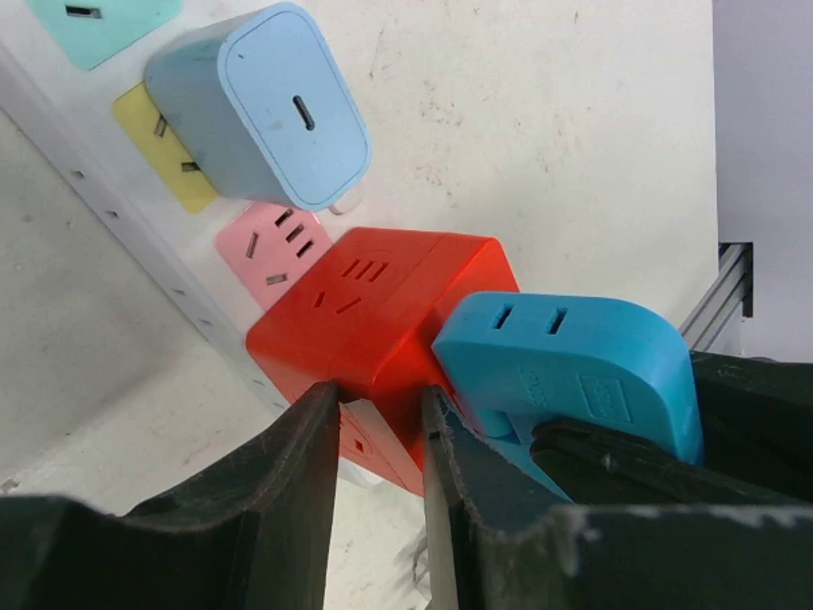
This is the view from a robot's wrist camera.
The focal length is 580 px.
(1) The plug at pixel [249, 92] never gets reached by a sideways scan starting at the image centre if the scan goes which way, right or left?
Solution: right
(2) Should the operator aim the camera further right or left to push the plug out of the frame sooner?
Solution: right
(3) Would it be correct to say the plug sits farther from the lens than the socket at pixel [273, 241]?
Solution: no
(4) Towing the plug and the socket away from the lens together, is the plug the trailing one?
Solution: yes
